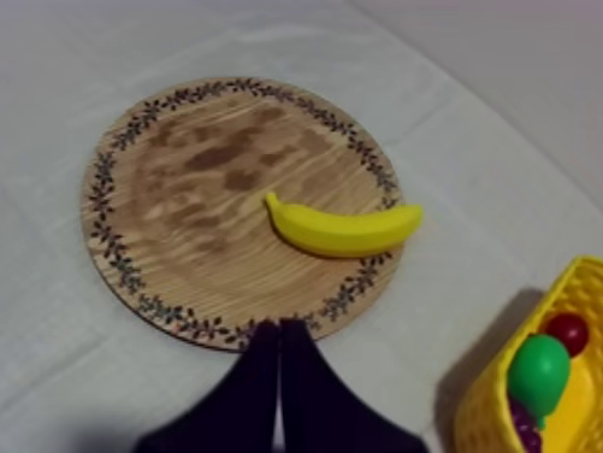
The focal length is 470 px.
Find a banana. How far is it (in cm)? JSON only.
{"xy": [340, 236], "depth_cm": 38.4}
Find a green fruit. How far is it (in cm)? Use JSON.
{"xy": [539, 366], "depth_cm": 34.5}
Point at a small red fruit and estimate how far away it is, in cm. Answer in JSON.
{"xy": [567, 328], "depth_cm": 38.7}
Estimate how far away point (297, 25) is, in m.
0.582
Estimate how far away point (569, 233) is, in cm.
50.4
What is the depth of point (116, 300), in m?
0.352
